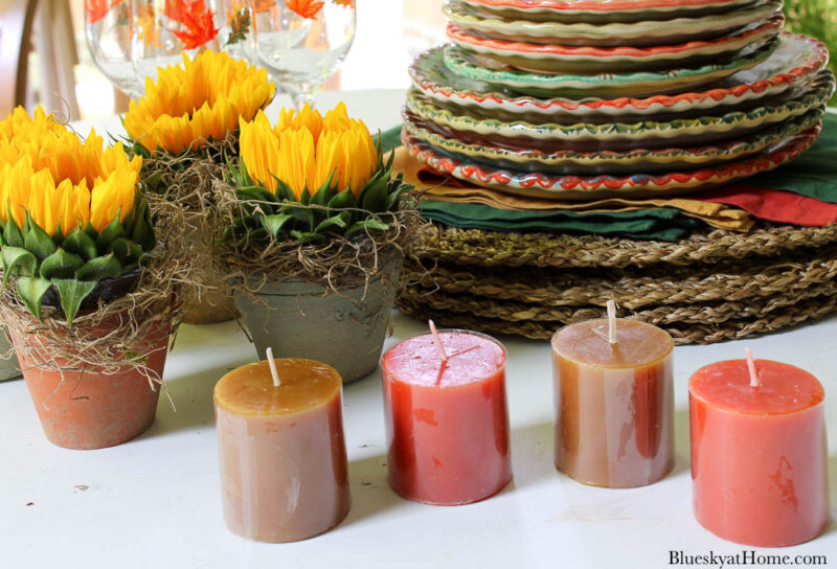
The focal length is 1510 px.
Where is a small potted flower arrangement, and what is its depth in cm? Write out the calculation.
Pixel: (313, 237)
Opposite edges: (292, 110), (344, 380)
Size in the image = √((344 − 292)² + (380 − 110)²) = 275 px
Actual size ≈ 14.6 cm
Distance = focal length × actual size ÷ size in the image = 1510 × 14.6 ÷ 275 = 80.2 cm
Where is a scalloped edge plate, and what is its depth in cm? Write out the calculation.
Pixel: (609, 183)
Opposite edges: (421, 161), (816, 139)
Size in the image = √((816 − 421)² + (161 − 139)²) = 396 px
Actual size ≈ 22.9 cm
Distance = focal length × actual size ÷ size in the image = 1510 × 22.9 ÷ 396 = 87.3 cm
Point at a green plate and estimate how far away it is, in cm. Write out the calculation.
Pixel: (611, 157)
Opposite edges: (416, 138), (821, 116)
Size in the image = √((821 − 416)² + (138 − 116)²) = 406 px
Actual size ≈ 23.3 cm
Distance = focal length × actual size ÷ size in the image = 1510 × 23.3 ÷ 406 = 86.7 cm
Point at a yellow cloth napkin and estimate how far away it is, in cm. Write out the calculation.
Pixel: (530, 203)
Opposite edges: (396, 168), (753, 222)
Size in the image = √((753 − 396)² + (222 − 168)²) = 361 px
Actual size ≈ 21.6 cm
Distance = focal length × actual size ÷ size in the image = 1510 × 21.6 ÷ 361 = 90.3 cm
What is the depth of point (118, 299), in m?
0.760
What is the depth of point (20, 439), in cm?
81.2
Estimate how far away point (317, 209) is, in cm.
78.9
